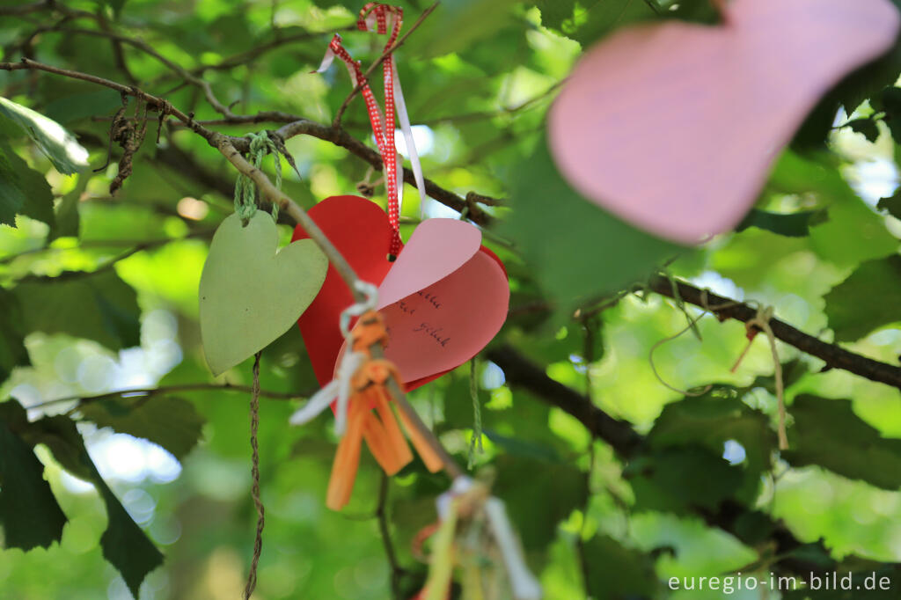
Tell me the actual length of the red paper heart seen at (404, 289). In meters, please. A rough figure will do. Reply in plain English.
About 0.13 meters, I think.
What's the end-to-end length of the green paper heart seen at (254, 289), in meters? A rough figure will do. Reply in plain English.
Best guess, 0.08 meters.
